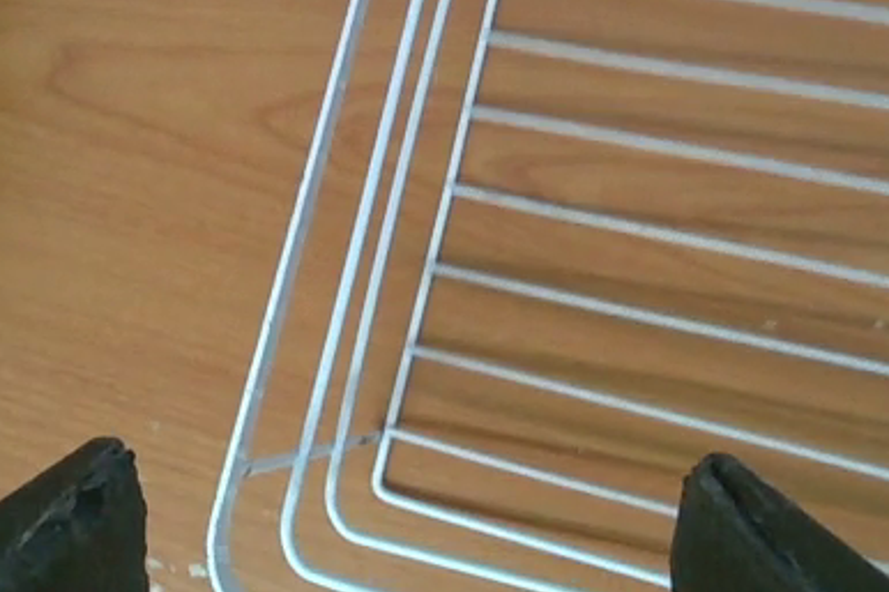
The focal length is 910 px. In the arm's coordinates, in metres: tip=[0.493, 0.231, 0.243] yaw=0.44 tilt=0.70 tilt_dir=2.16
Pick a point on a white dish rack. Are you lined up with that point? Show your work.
White dish rack: pixel (878, 293)
Going straight down, the gripper lands at: (500, 399)
Offset right in the image ≈ 0.131 m
Offset up in the image ≈ 0.036 m
Image right, in the arm's axes = (cos(yaw), sin(yaw)) = (cos(0.44), sin(0.44)) = (0.905, 0.426)
Image up, in the arm's axes = (-sin(yaw), cos(yaw)) = (-0.426, 0.905)
Move = offset right · image right + offset up · image up = 0.131 · (0.905, 0.426) + 0.036 · (-0.426, 0.905) = (0.103, 0.088) m
Target = tip + move = (0.493, 0.231) + (0.103, 0.088) = (0.596, 0.319) m
Distance to move = √(0.103² + 0.088²) = 0.135 m
Lined up (within 0.02 m)? 0.135 ≥ 0.02, so no
